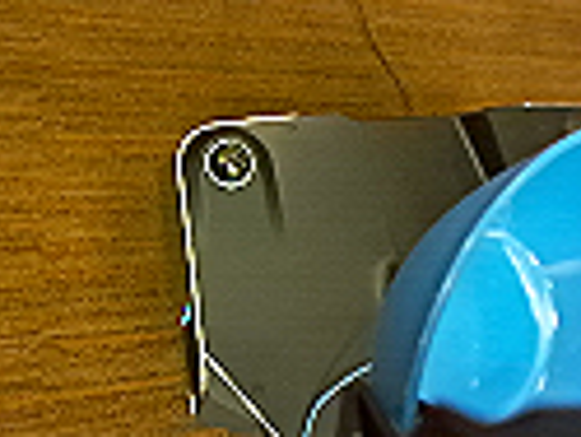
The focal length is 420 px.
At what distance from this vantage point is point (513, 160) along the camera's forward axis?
0.569 metres

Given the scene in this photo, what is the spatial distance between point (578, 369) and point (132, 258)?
1.803 feet

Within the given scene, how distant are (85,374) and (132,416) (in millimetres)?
108

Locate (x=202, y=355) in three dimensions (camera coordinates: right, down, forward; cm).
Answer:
(-8.6, 13.4, 41.4)

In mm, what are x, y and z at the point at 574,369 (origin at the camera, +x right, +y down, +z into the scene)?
(123, 65, 179)

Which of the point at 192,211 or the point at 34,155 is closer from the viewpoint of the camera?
the point at 192,211

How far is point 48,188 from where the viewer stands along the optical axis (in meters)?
0.631

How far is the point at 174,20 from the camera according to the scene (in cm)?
77.2

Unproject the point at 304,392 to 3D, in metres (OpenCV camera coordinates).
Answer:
(0.014, 0.173, 0.416)

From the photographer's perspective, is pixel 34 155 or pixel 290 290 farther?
pixel 34 155

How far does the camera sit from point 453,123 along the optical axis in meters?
0.658

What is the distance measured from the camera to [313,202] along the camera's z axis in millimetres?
486

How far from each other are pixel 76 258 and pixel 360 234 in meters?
0.447

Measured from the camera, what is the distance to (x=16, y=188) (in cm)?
64.1

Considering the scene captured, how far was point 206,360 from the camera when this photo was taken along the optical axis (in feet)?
1.352

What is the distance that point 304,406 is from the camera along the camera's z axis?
1.354 feet

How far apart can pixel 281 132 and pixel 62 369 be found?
52.2 cm

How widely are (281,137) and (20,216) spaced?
41.0 centimetres

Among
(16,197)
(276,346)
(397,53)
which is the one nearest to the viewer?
(276,346)

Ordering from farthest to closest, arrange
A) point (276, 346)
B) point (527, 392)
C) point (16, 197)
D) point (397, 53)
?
point (397, 53) → point (16, 197) → point (276, 346) → point (527, 392)

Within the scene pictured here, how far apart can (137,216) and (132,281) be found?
99mm

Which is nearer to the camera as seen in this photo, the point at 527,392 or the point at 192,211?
the point at 527,392

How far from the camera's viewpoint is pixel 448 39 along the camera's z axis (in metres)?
0.830
